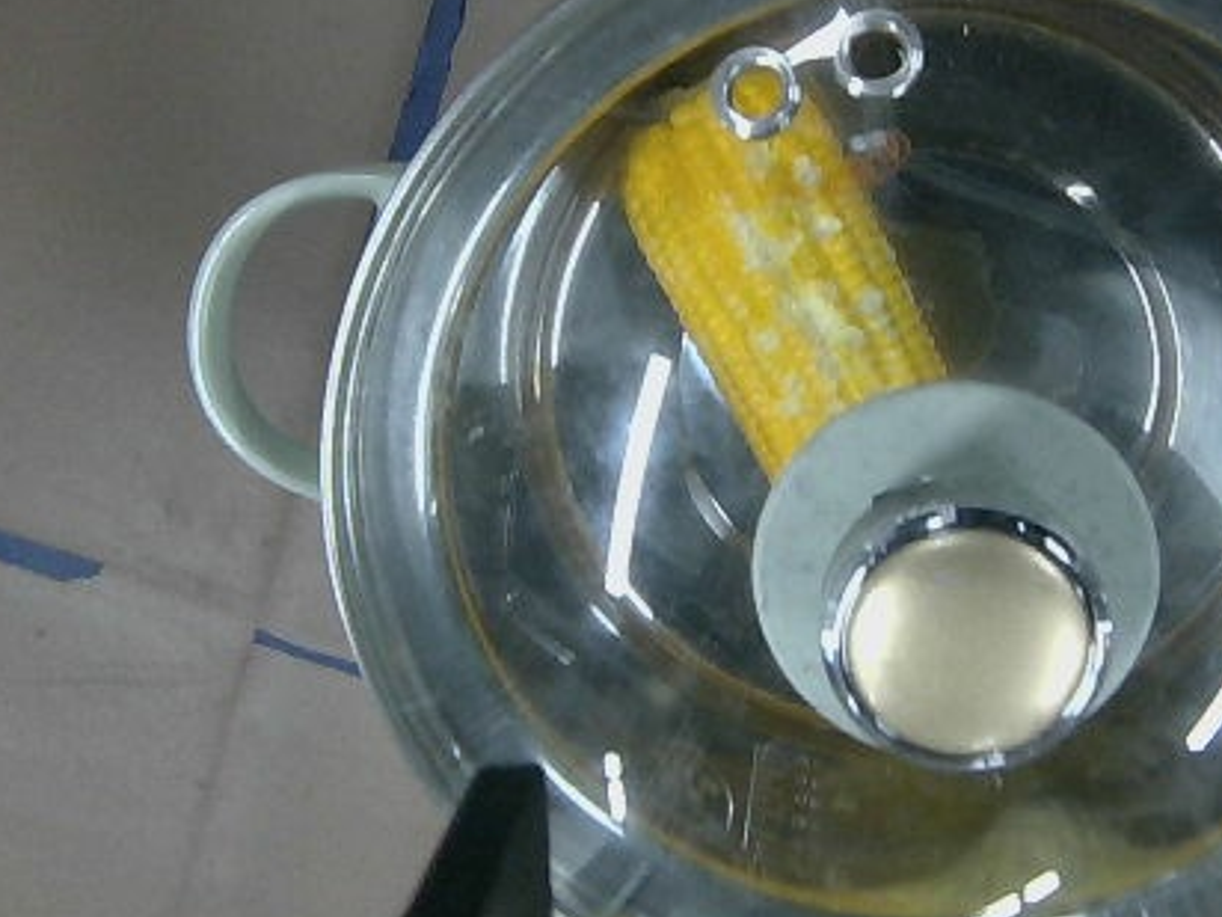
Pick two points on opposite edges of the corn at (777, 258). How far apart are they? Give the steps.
Actual span ≈ 4.8 cm
Endpoints: (679, 313), (871, 206)
Apparent span = √((871 − 679)² + (313 − 206)²) = 220 px
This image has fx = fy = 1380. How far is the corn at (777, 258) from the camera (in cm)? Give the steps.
Depth = focal length × actual span ÷ apparent span = 1380 × 4.8 ÷ 220 = 30.1 cm
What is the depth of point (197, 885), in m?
0.440
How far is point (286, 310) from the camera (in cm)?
40.2
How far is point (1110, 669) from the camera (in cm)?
22.7
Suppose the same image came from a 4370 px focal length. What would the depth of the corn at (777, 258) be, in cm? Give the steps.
Depth = focal length × actual span ÷ apparent span = 4370 × 4.8 ÷ 220 = 95.3 cm
